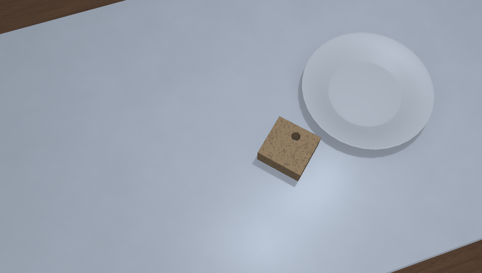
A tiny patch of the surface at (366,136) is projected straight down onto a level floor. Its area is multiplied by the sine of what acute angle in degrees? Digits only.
66
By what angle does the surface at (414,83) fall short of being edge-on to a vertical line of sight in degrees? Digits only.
67
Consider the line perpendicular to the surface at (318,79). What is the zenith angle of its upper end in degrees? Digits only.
24
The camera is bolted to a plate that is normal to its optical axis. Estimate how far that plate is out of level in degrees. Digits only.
22
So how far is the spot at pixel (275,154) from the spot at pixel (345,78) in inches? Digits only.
6
